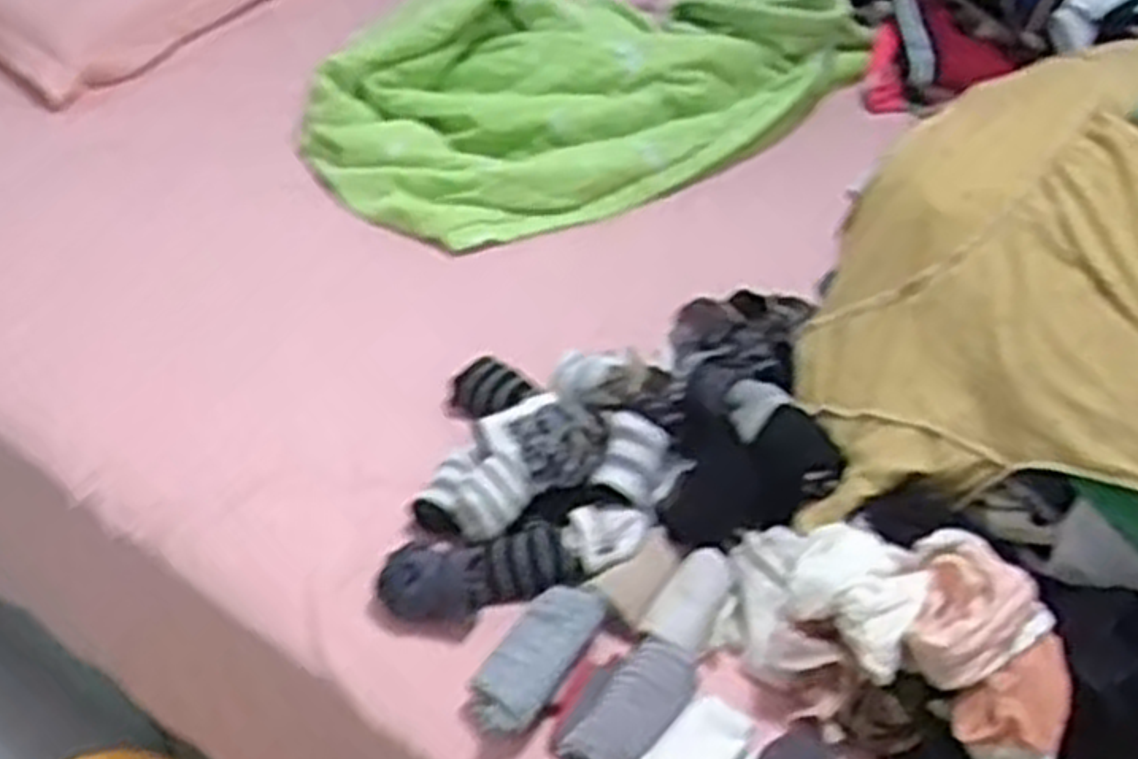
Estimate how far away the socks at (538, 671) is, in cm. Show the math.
Edges: (592, 590), (482, 731)
Actual size ≈ 14.3 cm
Size in the image = sqrt((592 - 482)^2 + (731 - 590)^2) = 179 px
Focal length ≈ 1190 px
Depth = focal length * actual size / size in the image = 1190 * 14.3 / 179 = 95.1 cm
